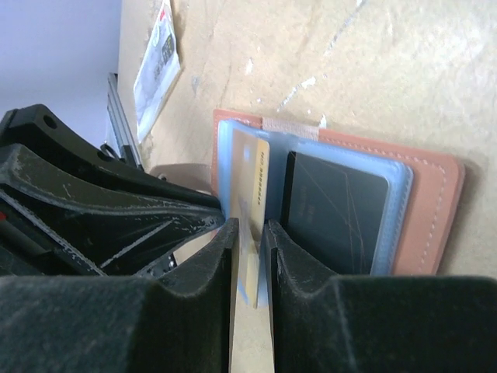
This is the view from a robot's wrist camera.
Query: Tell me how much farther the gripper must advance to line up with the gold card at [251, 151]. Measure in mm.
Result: 31 mm
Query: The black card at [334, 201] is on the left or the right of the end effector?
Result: right
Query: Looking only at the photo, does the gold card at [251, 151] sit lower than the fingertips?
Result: no
